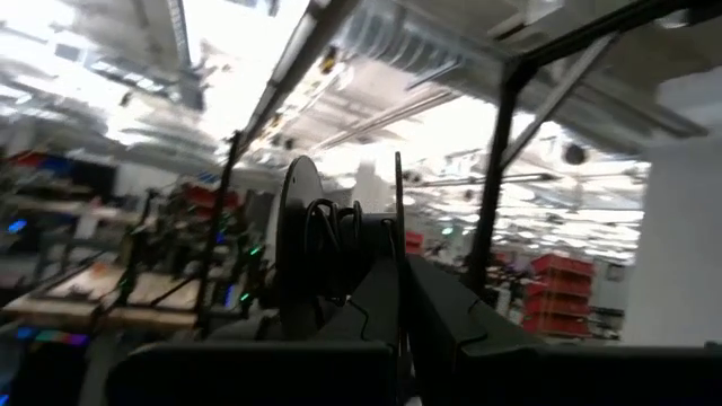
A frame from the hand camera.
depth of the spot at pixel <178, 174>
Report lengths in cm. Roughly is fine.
532
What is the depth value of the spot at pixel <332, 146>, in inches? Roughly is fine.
231
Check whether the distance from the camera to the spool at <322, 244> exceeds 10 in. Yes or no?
no
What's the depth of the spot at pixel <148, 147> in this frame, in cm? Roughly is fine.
518
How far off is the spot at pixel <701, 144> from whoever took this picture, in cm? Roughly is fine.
302
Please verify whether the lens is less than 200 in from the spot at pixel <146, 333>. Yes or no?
yes
